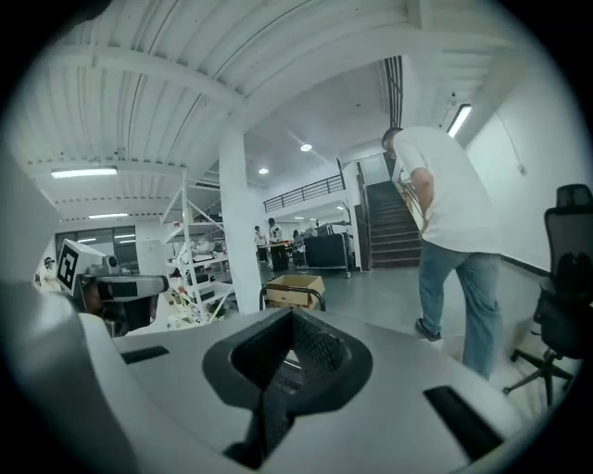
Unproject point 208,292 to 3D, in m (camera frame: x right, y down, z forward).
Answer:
(-0.939, 0.572, 1.371)

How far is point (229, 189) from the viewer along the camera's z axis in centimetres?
148.2

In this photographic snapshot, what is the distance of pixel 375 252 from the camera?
9.244 feet

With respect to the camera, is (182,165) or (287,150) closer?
(182,165)

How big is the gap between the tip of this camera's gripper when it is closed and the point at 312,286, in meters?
1.527

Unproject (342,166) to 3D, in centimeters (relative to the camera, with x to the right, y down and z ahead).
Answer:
(286.6, -430.3, 728.4)

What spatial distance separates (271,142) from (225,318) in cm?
630.5

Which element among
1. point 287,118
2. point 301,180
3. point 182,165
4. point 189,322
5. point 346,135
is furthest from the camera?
point 301,180

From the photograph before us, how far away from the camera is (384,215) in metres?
3.692

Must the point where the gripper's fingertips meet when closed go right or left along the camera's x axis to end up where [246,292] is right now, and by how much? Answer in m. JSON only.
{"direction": "left", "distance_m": 0.524}

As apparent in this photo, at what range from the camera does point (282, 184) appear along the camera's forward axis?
8.584m

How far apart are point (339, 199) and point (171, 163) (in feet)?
21.895

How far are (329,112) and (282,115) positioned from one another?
5.562 ft

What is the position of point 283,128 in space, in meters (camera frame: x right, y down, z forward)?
(-0.328, -4.269, 4.475)

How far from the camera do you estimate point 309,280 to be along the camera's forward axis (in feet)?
5.955

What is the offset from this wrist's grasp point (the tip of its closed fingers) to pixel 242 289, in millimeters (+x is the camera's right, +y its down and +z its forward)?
(-561, 498, 1381)

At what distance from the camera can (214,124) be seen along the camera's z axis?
152.0 cm

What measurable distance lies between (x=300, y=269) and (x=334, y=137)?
5933 millimetres

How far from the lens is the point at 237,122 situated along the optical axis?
141.0 cm

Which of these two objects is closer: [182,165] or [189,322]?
[189,322]

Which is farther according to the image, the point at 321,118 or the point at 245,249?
the point at 321,118

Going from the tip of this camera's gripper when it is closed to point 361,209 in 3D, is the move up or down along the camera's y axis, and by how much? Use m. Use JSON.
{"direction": "up", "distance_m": 0.654}

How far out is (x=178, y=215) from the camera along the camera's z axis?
6.622 feet

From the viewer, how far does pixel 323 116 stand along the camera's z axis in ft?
13.209

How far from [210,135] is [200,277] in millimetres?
2123

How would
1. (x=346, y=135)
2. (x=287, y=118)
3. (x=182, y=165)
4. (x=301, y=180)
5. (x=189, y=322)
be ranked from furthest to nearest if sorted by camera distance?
1. (x=301, y=180)
2. (x=346, y=135)
3. (x=287, y=118)
4. (x=182, y=165)
5. (x=189, y=322)

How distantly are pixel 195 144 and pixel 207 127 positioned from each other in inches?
18.30
